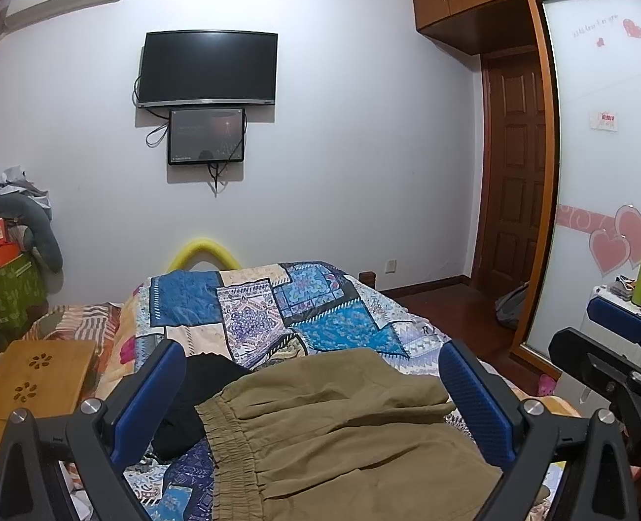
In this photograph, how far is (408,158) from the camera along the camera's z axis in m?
1.976

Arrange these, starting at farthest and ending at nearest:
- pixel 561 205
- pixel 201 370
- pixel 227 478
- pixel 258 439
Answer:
1. pixel 561 205
2. pixel 201 370
3. pixel 258 439
4. pixel 227 478

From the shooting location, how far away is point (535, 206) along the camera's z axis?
1789mm

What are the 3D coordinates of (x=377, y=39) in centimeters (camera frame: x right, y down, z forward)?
(39.6, -148.5, 161.9)

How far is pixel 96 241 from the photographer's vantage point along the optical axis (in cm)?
131.9

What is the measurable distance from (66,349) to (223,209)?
3.705 feet

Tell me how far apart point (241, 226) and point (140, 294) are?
898mm

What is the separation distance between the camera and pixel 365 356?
59.1 cm

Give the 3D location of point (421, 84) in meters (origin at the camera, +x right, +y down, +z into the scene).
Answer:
(0.743, -1.275, 1.849)

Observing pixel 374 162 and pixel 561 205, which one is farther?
pixel 374 162

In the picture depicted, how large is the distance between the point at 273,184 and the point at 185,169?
50.2 cm

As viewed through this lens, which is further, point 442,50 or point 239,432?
point 442,50

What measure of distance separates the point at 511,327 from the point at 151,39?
107.51 inches

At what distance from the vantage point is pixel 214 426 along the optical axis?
0.371 metres

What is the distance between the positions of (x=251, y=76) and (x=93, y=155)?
0.947m

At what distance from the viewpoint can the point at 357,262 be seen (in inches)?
80.25

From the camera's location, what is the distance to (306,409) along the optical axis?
15.41 inches

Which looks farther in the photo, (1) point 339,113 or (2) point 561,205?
(1) point 339,113

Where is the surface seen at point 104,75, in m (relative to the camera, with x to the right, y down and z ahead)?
(-1.145, -0.986, 1.081)

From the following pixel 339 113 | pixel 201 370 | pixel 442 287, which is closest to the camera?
pixel 201 370

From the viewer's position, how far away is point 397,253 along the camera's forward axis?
217.0 cm

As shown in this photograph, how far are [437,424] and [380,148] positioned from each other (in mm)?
1777

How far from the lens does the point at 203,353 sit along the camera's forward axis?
2.295 feet
